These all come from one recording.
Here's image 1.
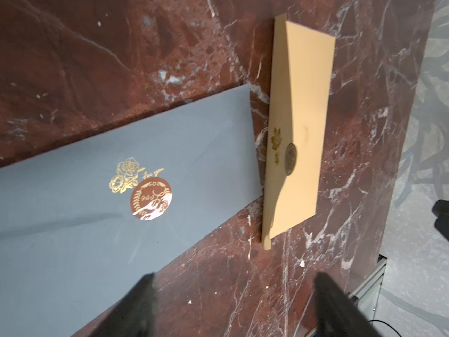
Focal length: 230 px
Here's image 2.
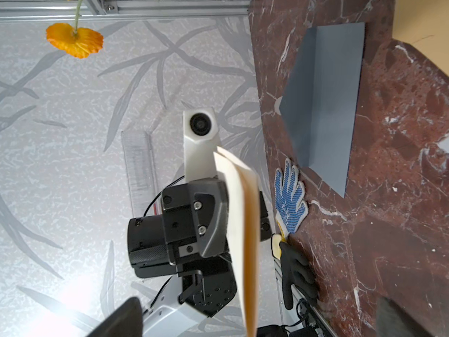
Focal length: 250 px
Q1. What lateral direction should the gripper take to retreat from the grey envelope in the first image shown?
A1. Right

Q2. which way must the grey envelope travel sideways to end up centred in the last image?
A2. Left

